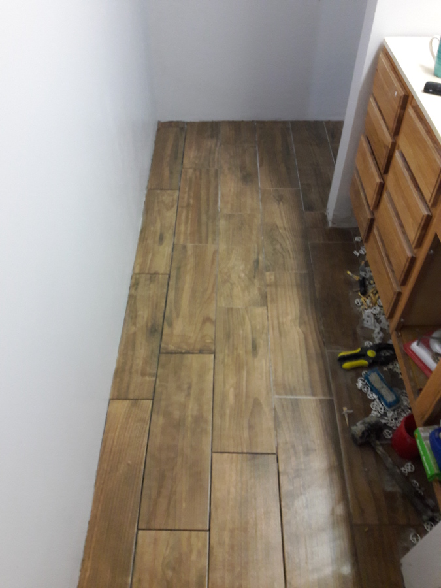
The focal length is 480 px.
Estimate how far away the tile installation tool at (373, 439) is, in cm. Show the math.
Edge pixels: (361, 420), (425, 523)
True span across the view ≈ 37.6 cm
Span in the image = √((425 − 361)² + (523 − 420)²) = 121 px
Distance = focal length × true span ÷ span in the image = 480 × 37.6 ÷ 121 = 149.2 cm
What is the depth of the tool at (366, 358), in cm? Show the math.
Edge pixels: (338, 362), (394, 351)
True span across the view ≈ 21.2 cm
Span in the image = √((394 − 338)² + (362 − 351)²) = 57 px
Distance = focal length × true span ÷ span in the image = 480 × 21.2 ÷ 57 = 178.5 cm
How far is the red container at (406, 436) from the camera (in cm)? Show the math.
Edge pixels: (408, 414), (412, 459)
True span across the view ≈ 14.3 cm
Span in the image = √((412 − 408)² + (459 − 414)²) = 45 px
Distance = focal length × true span ÷ span in the image = 480 × 14.3 ÷ 45 = 152.5 cm
